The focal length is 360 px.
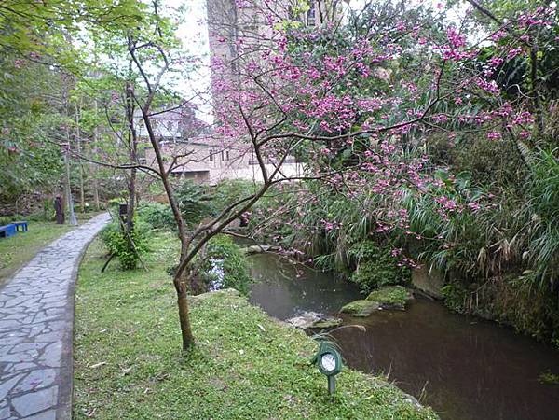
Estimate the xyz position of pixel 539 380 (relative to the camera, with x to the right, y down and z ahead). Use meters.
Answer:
(2.44, 1.59, 3.38)

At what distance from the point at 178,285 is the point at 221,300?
165cm

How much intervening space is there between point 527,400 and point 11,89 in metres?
6.67

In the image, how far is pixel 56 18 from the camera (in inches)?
90.3

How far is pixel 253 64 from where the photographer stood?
343 centimetres

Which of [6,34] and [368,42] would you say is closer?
[6,34]

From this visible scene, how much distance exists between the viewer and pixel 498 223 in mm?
4539

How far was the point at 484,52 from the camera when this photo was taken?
5.34m

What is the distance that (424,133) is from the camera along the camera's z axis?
18.0ft

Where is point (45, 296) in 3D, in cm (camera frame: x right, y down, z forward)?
(-293, 108, 450)

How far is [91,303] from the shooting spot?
14.1 ft

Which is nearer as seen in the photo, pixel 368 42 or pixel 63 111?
pixel 368 42

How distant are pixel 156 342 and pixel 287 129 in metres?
2.89

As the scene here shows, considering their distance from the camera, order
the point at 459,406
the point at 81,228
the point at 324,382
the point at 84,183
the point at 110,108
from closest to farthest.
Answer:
the point at 324,382
the point at 459,406
the point at 110,108
the point at 81,228
the point at 84,183

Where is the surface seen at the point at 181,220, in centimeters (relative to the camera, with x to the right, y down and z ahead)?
(-78, 8, 284)

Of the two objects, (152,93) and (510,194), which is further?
(510,194)

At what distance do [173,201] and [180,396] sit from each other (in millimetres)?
1389

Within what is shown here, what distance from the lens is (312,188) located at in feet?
17.0

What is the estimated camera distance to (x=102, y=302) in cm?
429

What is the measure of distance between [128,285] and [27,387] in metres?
2.52

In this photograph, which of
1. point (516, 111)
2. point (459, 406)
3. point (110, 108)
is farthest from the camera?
point (110, 108)

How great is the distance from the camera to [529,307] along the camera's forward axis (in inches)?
164

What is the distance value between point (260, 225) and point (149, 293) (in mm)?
2336
